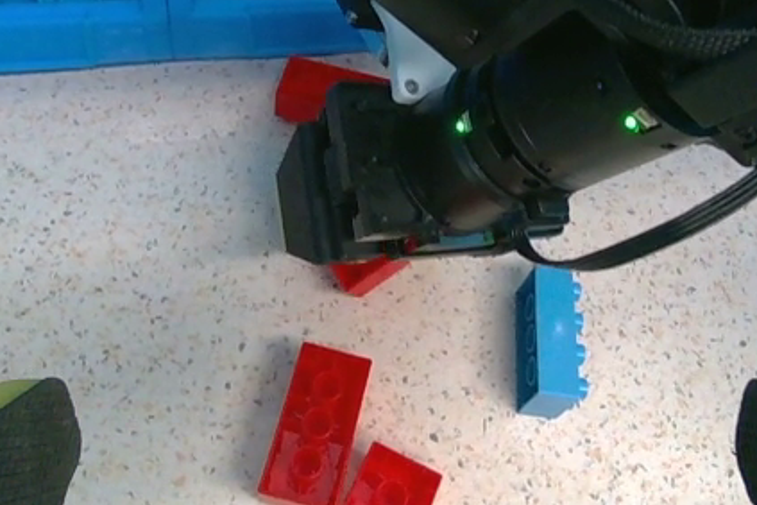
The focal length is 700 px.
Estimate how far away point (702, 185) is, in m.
0.426
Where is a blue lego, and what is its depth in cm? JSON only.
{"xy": [548, 341], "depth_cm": 31.5}
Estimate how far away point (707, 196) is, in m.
0.421
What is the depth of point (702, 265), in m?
0.391
